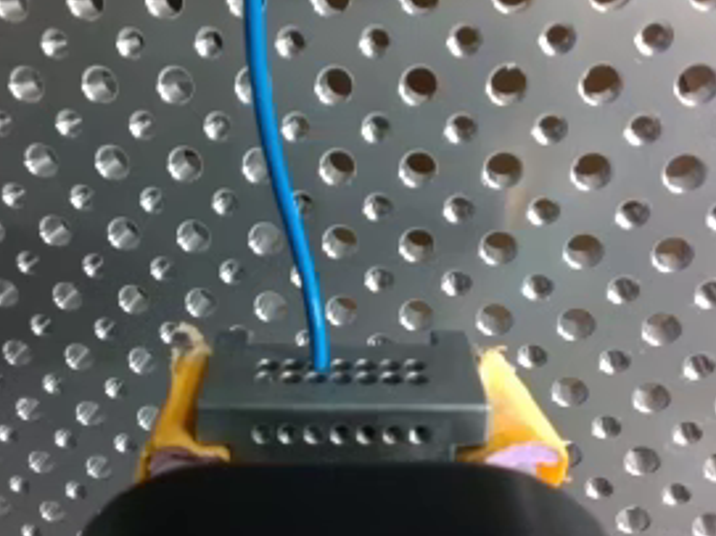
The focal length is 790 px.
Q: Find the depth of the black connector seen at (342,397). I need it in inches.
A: 4.6
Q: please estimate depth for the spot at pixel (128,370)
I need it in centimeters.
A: 23.2
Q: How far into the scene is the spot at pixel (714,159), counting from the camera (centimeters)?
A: 18.3
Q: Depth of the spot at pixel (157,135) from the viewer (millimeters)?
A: 201
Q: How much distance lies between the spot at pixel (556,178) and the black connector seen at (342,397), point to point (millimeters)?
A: 97
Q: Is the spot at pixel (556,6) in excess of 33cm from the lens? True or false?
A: False.
